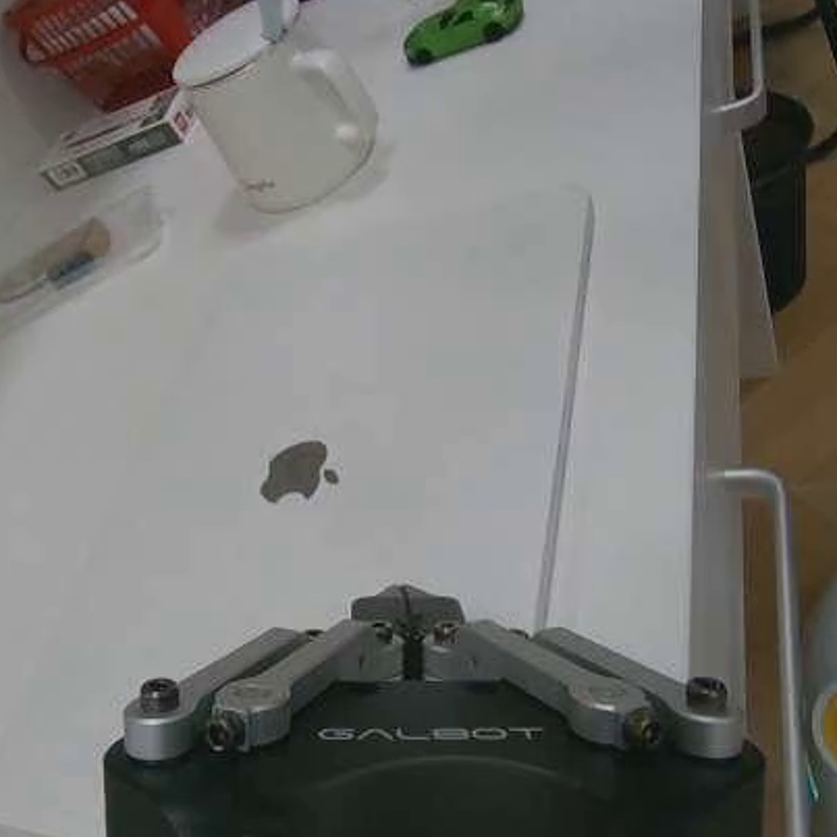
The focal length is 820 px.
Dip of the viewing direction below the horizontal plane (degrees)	44
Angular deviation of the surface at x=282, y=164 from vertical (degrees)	10
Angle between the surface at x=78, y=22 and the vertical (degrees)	6
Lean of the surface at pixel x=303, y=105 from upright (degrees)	8
